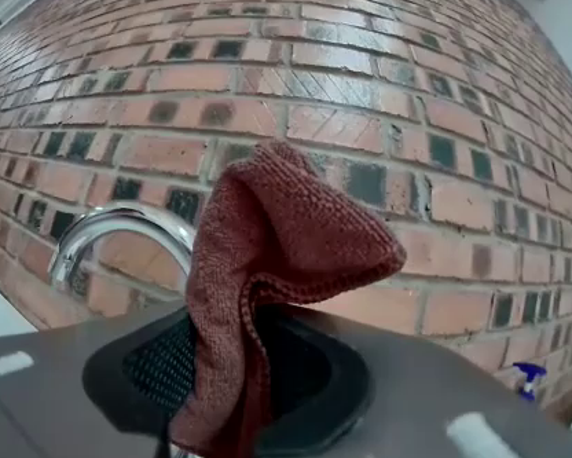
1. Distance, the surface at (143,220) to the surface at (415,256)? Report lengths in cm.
Roughly 25.7 cm.
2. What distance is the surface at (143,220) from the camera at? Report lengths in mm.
Roughly 113 mm.
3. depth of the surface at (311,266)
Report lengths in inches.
Roughly 3.4 in.
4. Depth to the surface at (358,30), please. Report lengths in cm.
Roughly 25.7 cm.
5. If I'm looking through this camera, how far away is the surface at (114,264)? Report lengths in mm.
Roughly 188 mm.
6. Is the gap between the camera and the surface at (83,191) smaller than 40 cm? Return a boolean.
True
